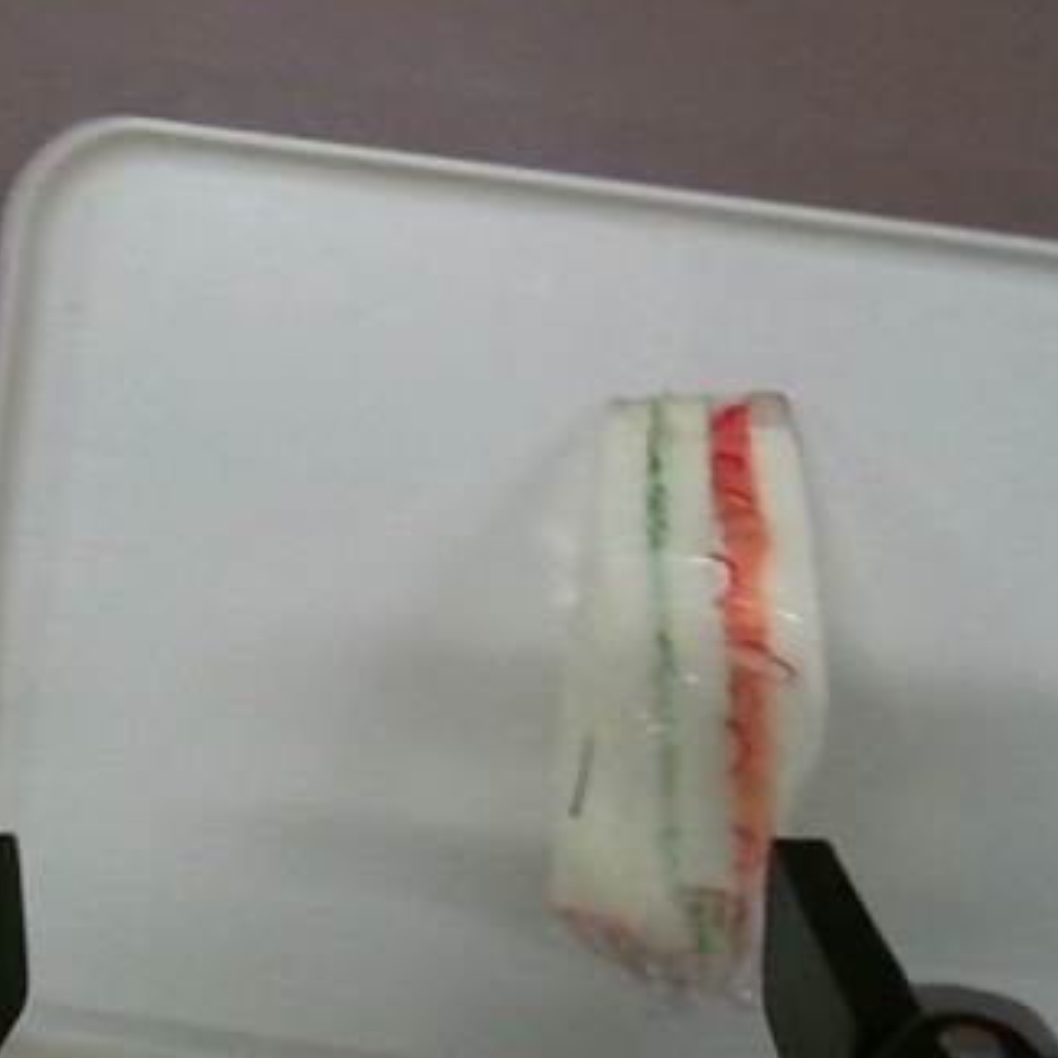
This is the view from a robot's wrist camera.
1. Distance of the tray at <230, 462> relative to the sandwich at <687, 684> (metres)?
0.14 metres
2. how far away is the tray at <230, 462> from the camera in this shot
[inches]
14 inches
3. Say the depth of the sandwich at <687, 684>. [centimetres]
30 centimetres
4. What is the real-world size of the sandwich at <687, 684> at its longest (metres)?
0.15 metres
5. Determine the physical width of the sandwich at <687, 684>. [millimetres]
63 millimetres
